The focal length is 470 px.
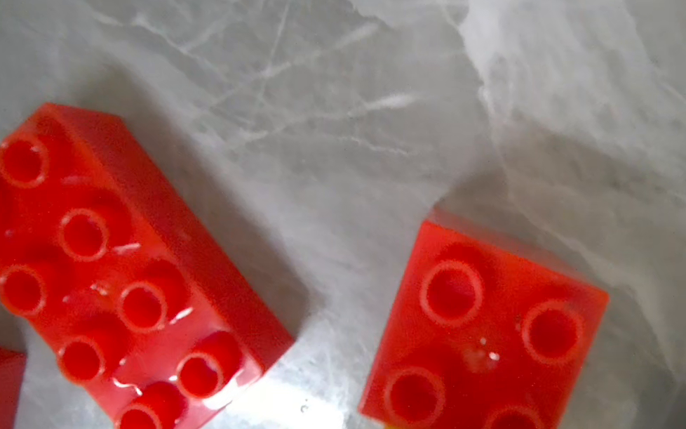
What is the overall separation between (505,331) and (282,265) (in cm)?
6.2

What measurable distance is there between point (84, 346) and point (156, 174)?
0.04 metres

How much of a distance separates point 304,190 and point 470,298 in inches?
2.20

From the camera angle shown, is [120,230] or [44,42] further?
[44,42]

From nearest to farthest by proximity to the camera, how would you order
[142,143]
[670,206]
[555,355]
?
[555,355] < [670,206] < [142,143]

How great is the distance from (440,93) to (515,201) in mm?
29

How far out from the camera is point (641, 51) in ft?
0.32

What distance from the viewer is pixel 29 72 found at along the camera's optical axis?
0.13m

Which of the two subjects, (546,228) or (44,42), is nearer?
(546,228)

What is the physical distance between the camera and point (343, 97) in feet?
0.37

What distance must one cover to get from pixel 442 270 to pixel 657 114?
6.8 cm

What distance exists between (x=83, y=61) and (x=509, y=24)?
0.315ft

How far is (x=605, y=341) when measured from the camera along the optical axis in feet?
0.33

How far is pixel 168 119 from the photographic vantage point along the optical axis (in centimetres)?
12.1

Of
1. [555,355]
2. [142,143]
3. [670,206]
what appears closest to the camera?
[555,355]

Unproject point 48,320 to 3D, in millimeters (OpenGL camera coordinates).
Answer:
(-56, -20, -108)

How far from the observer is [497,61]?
103 mm

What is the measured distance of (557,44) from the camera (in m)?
0.10

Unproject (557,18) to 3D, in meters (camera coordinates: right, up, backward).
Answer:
(0.048, 0.041, -0.100)

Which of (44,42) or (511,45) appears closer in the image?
(511,45)

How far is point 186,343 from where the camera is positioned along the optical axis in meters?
0.10

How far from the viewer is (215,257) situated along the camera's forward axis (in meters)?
0.12

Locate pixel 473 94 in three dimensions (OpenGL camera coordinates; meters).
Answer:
(0.030, 0.025, -0.105)
